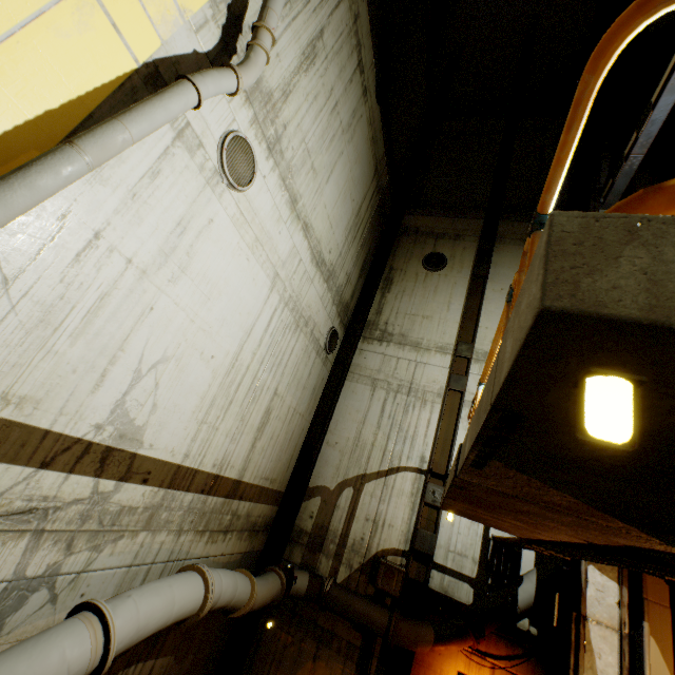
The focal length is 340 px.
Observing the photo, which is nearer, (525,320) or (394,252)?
(525,320)

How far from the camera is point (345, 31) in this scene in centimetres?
732

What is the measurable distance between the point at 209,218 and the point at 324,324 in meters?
4.87

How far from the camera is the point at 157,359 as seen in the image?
4.45 meters

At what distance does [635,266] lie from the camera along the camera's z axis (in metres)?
0.53

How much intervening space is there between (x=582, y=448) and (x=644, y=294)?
0.69 m

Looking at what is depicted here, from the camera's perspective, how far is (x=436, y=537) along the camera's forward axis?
768 centimetres

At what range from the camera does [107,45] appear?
3.24 metres

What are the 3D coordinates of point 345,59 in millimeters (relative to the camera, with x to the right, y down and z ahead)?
(177, -6221, 7555)

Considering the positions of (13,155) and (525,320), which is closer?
(525,320)

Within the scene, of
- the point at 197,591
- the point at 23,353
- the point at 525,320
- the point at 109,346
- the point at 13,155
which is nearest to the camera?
the point at 525,320

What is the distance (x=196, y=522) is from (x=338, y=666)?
4.69 m

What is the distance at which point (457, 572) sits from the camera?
746cm

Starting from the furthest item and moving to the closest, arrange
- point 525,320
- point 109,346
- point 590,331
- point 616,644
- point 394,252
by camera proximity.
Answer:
point 394,252
point 616,644
point 109,346
point 525,320
point 590,331

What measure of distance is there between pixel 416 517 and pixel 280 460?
3.57 meters

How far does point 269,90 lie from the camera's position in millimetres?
5457

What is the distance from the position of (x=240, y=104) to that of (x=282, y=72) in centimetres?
134

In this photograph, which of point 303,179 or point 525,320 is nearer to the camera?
point 525,320

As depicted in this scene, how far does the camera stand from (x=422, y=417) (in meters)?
9.26

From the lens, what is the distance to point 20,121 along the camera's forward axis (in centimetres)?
277

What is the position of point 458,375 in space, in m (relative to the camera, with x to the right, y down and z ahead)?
(3.34, 1.07, 9.34)

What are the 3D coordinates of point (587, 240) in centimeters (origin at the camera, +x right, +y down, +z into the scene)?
(43, -16, 57)

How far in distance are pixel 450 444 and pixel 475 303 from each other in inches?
175
